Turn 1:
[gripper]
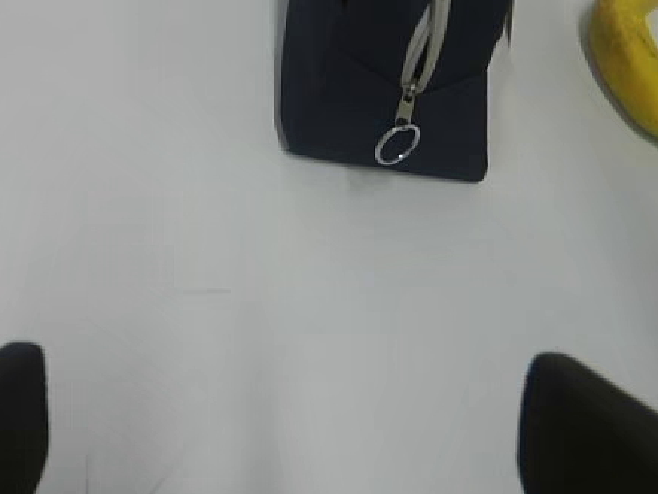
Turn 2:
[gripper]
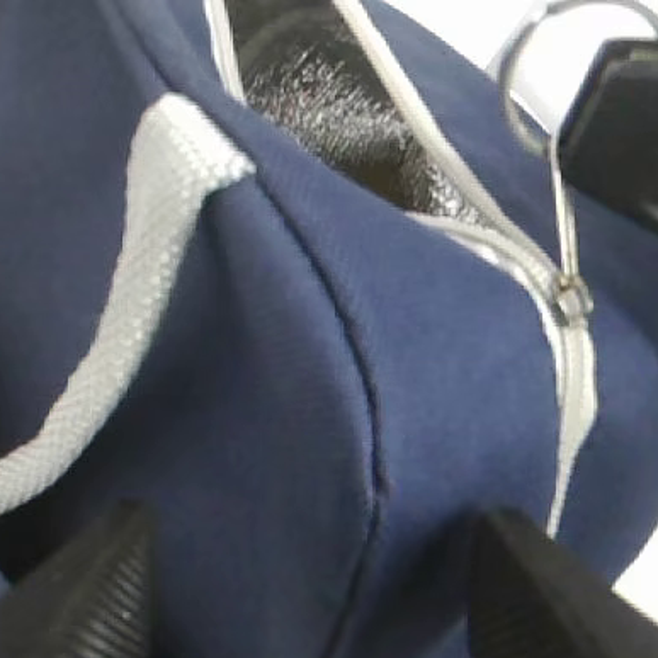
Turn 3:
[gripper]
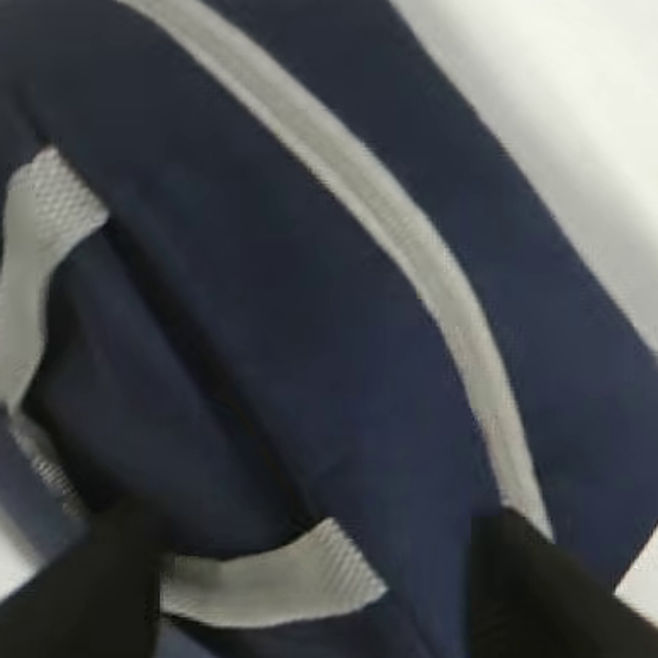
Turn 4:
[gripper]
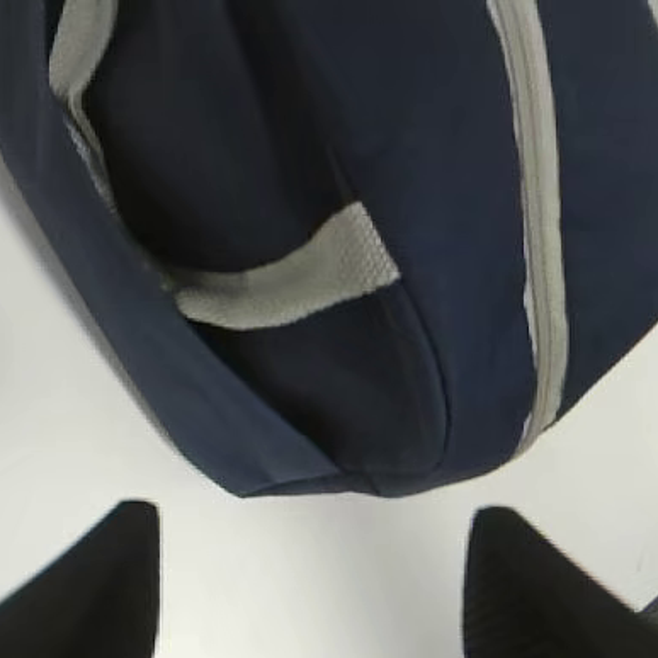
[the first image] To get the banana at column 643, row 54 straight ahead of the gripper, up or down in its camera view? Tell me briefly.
The answer is up.

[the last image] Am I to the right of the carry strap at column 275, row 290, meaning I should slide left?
yep

